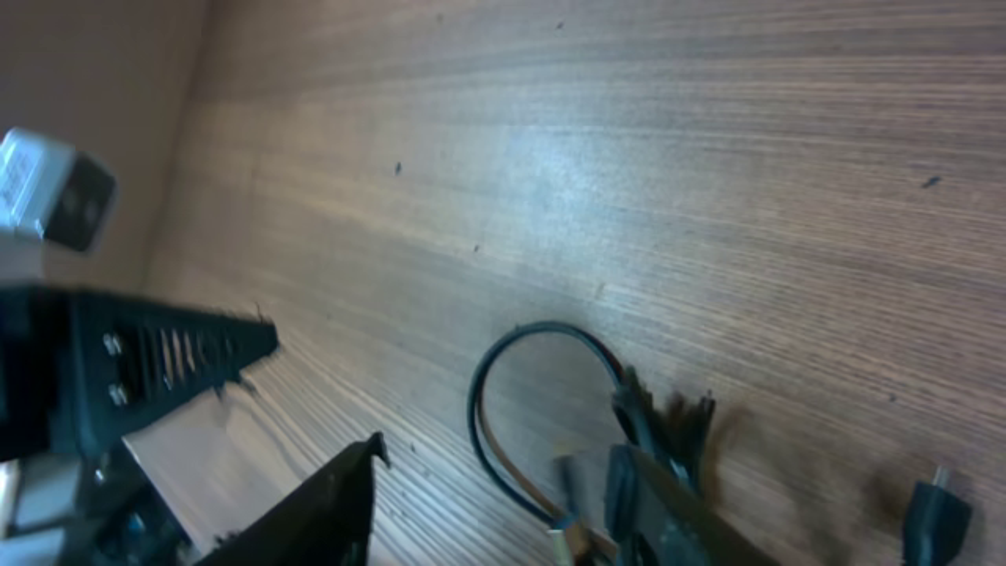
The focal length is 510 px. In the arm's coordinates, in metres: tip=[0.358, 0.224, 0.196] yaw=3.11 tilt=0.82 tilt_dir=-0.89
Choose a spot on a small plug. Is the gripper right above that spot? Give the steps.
Small plug: at (937, 518)
Going straight down, the gripper lands at: (729, 403)
Offset right in the picture ≈ 0.077 m
Offset up in the picture ≈ -0.041 m
Picture right, in the arm's axes = (cos(yaw), sin(yaw)) = (cos(3.11), sin(3.11)) = (-1.000, 0.032)
Picture up, in the arm's axes = (-sin(yaw), cos(yaw)) = (-0.032, -1.000)
Move = offset right · picture right + offset up · picture up = 0.077 · (-1.000, 0.032) + (-0.041) · (-0.032, -1.000) = (-0.076, 0.043) m
New position = tip + move = (0.358, 0.224) + (-0.076, 0.043) = (0.282, 0.267) m
Length of the move = √((-0.076)² + 0.043²) = 0.087 m
Lined up (within 0.02 m)? 0.087 ≥ 0.02, so no
